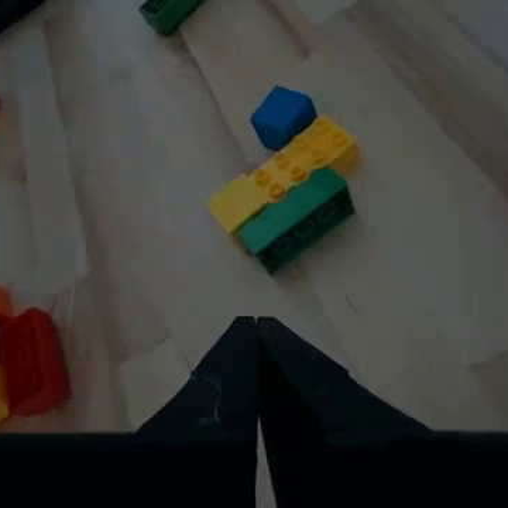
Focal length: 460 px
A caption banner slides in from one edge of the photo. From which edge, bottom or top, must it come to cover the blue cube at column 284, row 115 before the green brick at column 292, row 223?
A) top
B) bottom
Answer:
A) top
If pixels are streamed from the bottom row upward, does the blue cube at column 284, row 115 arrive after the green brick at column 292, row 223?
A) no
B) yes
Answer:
B) yes
